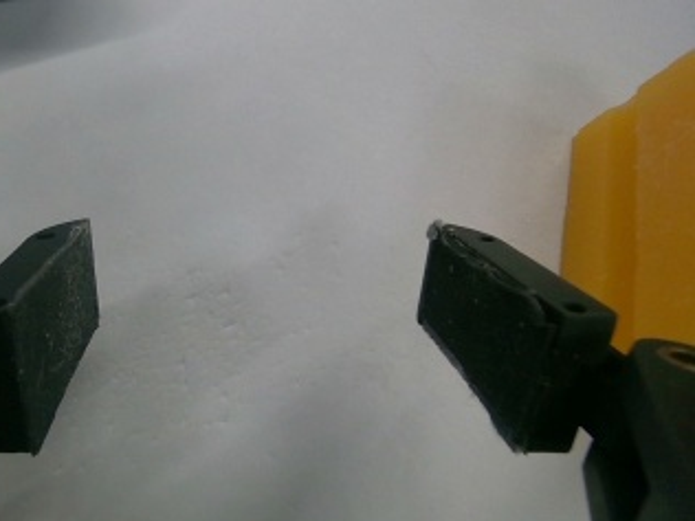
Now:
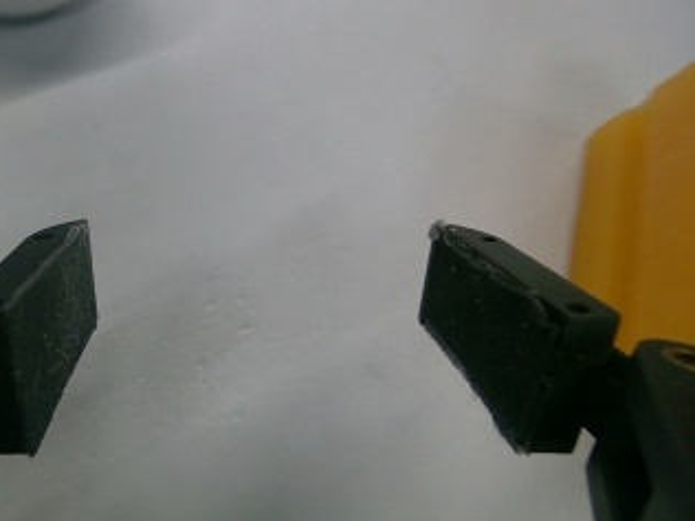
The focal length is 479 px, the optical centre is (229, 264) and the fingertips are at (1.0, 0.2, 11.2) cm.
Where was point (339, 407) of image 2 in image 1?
[332, 410]
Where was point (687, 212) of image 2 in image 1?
[686, 204]
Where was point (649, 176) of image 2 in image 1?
[643, 171]
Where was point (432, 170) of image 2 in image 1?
[421, 165]
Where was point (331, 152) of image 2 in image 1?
[319, 144]
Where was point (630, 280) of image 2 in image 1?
[627, 277]
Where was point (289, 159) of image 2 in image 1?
[276, 150]
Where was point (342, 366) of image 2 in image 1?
[334, 366]
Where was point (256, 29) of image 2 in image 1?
[240, 16]
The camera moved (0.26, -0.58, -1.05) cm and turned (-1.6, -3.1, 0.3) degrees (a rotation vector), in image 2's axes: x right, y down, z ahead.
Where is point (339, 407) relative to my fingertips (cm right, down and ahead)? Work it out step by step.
Match in image 1: (332, 410)
Lens distortion: small
Without the rotation = (332, 410) rotated by (1.6, 3.1, -0.3) degrees = (359, 397)
Parallax in x = 359 - 339 = 20 px
Pixels from centre = 359 - 229 = 130 px
Depth = (focal length * move right - pixels from centre * move ahead) / parallax = (479 * 0.26 - 130 * (-1.05)) / 20 = (124.54 - (-136.5)) / 20 = 261.04 / 20 = 13.1 cm
Right of the camera = (x - centre x) * depth / focal length = (339 - 229) * 13.1 / 479 = 3.0 cm
Down from the camera = (y - centre y) * depth / focal length = (407 - 264) * 13.1 / 479 = 3.9 cm
From the fingertips = (right, down, depth) - fingertips = (3.0, 3.9, 13.1) - (1.0, 0.2, 11.2) = (2.0, 3.7, 1.9) cm
Between the fingers? no
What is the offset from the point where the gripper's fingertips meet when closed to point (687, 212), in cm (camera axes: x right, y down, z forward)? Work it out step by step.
Match in image 1: (686, 204)
Lens distortion: small
Without the rotation = (686, 204) rotated by (1.6, 3.1, -0.3) degrees = (740, 184)
Parallax in x = 740 - 687 = 53 px
Pixels from centre = 740 - 229 = 511 px
Depth = (focal length * move right - pixels from centre * move ahead) / parallax = (479 * 0.26 - 511 * (-1.05)) / 53 = (124.54 - (-536.55)) / 53 = 661.09 / 53 = 12.5 cm
Right of the camera ≈ 12.1 cm
Down from the camera ≈ -1.4 cm
From the fingertips = (right, down, depth) - fingertips = (12.1, -1.4, 12.5) - (1.0, 0.2, 11.2) = (11.1, -1.6, 1.3) cm
Between the fingers? no
